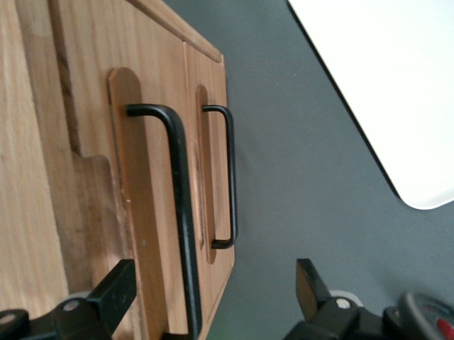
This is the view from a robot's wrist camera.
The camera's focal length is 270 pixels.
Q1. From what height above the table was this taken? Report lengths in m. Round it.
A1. 0.42

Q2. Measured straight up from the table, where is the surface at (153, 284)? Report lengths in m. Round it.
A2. 0.27

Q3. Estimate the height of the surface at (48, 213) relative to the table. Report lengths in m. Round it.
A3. 0.33

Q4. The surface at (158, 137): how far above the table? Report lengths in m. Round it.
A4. 0.24

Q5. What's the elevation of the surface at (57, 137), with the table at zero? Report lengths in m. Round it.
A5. 0.32

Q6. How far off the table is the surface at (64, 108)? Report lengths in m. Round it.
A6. 0.32

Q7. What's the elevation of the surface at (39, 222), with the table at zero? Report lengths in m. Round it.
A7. 0.33

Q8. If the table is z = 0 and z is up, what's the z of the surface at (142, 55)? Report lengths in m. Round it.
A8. 0.24

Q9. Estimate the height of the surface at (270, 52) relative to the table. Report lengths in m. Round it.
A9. 0.00

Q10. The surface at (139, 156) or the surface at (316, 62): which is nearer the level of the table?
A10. surface at (316, 62)

